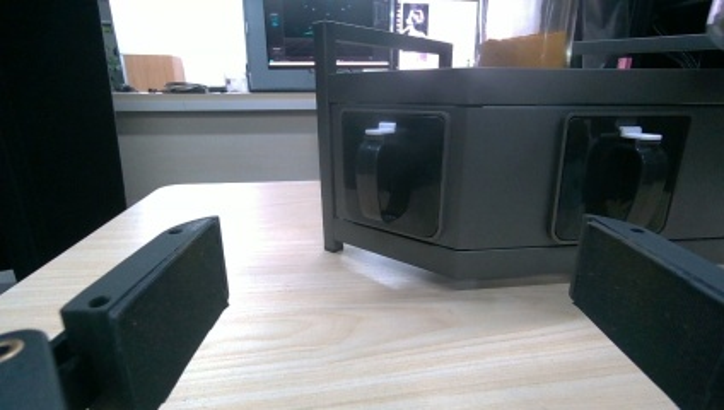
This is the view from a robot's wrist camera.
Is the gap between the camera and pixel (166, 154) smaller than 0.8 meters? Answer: No
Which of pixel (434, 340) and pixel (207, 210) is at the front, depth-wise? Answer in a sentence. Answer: When pixel (434, 340) and pixel (207, 210) are compared by distance to the camera, the closer is pixel (434, 340).
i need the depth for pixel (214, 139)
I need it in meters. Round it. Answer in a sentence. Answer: Pixel (214, 139) appears at a camera distance of 1.5 meters.
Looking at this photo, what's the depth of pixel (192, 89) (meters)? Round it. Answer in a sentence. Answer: The estimated depth of pixel (192, 89) from the camera is 1.5 meters.
